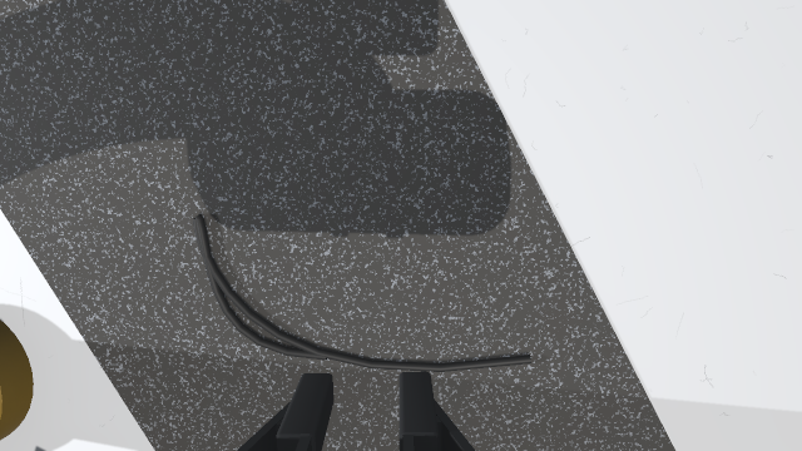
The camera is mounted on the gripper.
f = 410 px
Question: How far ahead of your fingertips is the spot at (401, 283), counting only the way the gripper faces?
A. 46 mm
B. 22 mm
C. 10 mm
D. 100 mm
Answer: D

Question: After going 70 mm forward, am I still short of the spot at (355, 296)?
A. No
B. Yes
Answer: B

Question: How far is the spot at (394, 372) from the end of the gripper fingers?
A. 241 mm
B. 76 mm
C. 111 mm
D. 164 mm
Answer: C

